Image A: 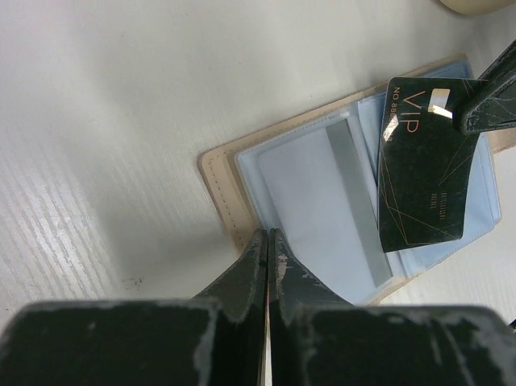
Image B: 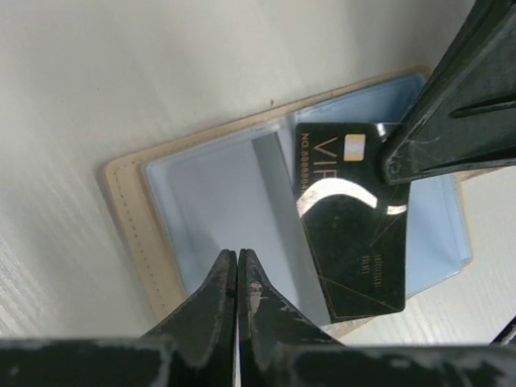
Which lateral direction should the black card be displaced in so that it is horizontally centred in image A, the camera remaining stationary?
Left
